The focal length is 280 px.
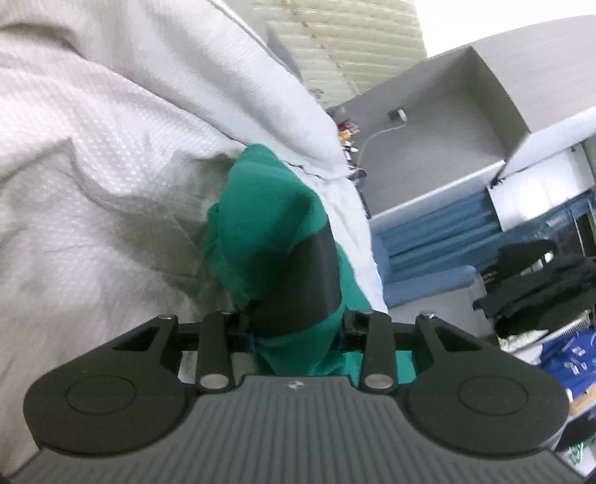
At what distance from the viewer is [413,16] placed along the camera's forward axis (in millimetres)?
650

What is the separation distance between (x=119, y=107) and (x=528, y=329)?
1654 mm

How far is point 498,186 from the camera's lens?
1.730 m

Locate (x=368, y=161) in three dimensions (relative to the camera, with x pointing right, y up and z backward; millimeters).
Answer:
(383, 398, -1436)

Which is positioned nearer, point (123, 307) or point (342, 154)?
point (123, 307)

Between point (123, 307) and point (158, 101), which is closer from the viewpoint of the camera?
point (123, 307)

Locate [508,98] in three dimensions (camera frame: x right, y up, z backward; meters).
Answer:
(0.863, 0.562, -0.793)

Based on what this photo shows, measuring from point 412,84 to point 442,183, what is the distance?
1.703ft

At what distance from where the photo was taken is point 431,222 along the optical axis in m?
2.035

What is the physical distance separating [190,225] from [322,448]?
9.40 inches

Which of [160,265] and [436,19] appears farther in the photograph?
[436,19]

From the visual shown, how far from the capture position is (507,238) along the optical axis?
1679 millimetres

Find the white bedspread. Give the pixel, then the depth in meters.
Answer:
(93,168), 0.141 meters

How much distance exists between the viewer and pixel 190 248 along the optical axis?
24.2cm

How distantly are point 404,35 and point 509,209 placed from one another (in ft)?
5.483

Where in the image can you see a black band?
(304, 286)

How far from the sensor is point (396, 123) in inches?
53.57

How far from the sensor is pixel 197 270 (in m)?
0.242

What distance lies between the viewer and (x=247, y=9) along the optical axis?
0.406 metres
